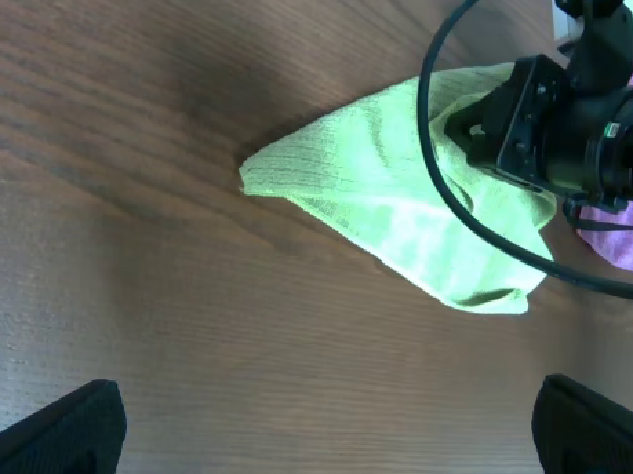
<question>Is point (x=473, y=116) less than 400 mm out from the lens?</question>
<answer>yep</answer>
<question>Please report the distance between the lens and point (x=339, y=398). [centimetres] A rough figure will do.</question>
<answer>~30 cm</answer>
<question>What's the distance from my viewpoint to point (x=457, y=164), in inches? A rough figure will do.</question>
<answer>~13 in</answer>
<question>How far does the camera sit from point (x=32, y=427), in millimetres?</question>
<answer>~72 mm</answer>
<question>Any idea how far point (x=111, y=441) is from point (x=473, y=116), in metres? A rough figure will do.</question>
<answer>~0.30 m</answer>
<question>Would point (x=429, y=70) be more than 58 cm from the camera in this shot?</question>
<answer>nope</answer>
